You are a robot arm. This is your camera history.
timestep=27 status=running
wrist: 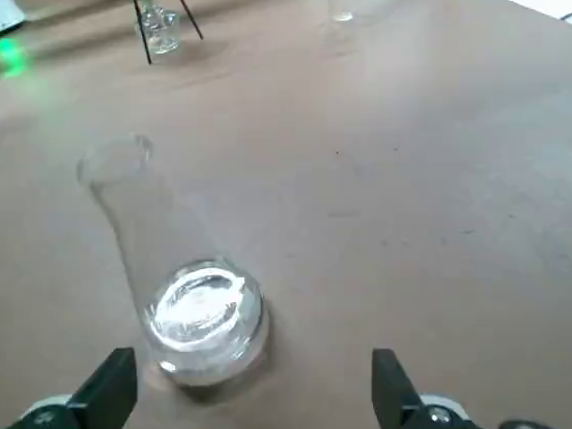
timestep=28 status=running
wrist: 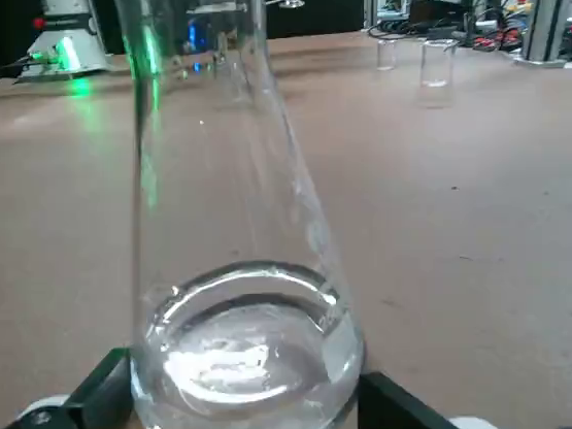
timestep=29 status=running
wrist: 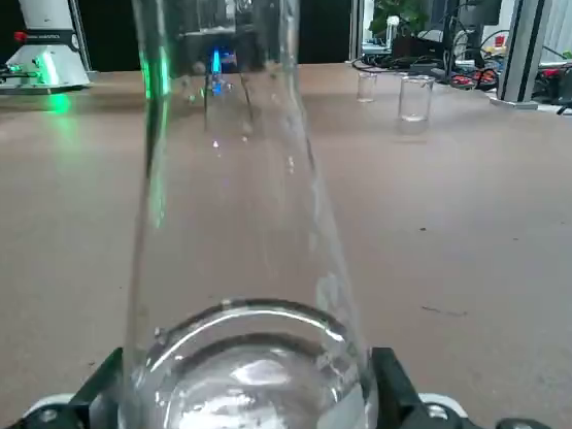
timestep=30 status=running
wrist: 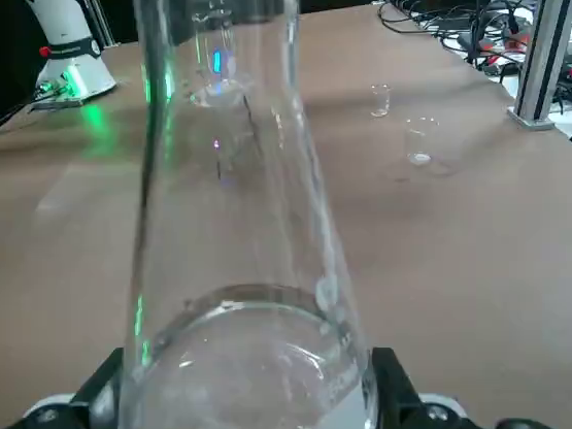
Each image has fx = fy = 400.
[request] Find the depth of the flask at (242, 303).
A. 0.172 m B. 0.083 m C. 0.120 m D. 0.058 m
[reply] A
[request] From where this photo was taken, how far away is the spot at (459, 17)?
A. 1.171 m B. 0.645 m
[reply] A
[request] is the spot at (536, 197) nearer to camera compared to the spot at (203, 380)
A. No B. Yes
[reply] A
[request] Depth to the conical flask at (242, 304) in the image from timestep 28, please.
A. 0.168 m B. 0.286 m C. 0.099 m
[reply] A
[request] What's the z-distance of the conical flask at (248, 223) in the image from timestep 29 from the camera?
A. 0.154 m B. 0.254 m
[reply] B
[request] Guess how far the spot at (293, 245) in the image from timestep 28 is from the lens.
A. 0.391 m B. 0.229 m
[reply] B
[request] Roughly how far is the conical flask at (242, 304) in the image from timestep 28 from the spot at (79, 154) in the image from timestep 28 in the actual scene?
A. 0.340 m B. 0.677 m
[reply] A
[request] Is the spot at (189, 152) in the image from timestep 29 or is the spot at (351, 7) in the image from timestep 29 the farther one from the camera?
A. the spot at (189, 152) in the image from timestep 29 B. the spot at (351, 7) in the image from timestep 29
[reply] B
